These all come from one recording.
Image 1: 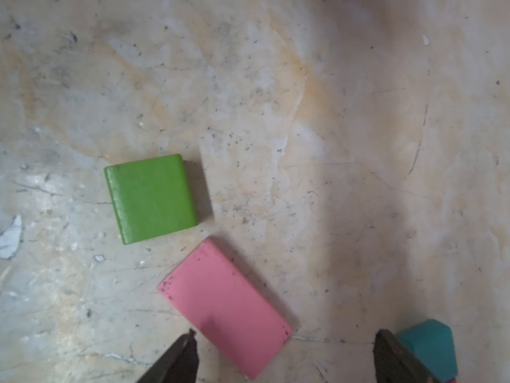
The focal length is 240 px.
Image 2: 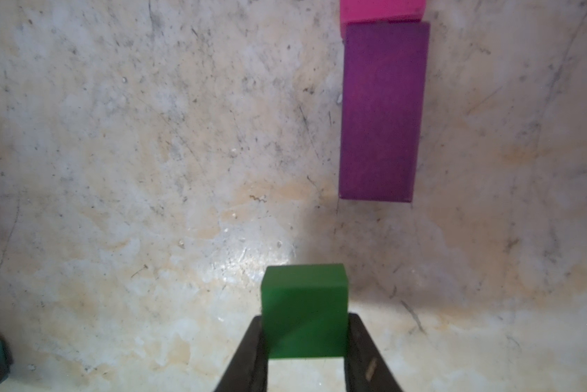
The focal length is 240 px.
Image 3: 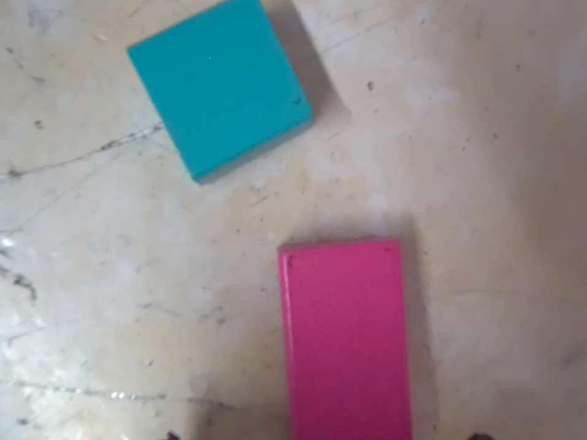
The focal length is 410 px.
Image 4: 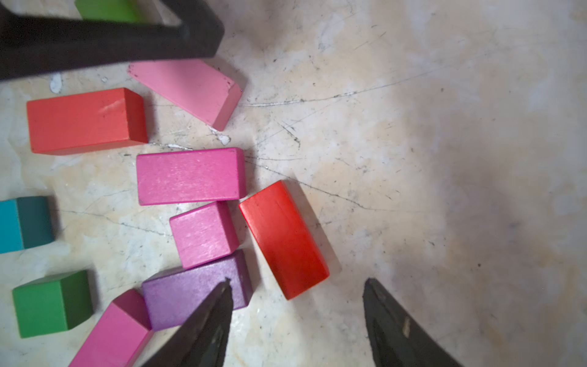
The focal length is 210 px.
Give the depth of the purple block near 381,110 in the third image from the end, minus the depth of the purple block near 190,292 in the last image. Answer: -34mm
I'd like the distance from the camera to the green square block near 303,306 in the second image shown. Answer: 84mm
